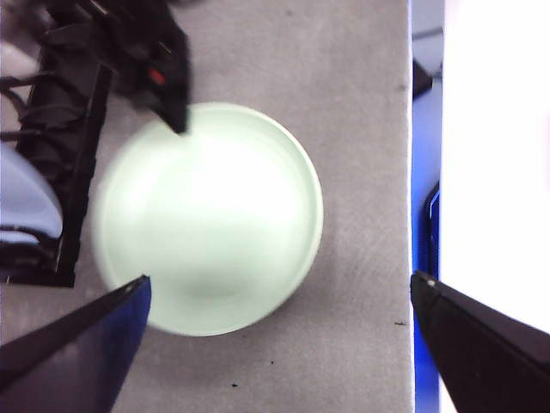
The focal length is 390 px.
Quick one: the point at 211,352 or the point at 71,36, which is farther out from the camera? point at 71,36
What's the camera's distance to the point at 513,65 (mm)? Just the number. 350
Camera distance of the point at 308,44 (mm)? Just the number. 417
Does the point at 451,214 lie farther from the camera than the point at 304,145? Reply YES or NO. NO
Say whether the point at 192,379 is located less than 200 mm from the camera that shot this. Reply YES or NO. NO
how far apart the point at 304,145 and the point at 71,36
Use mm. Just the number. 355
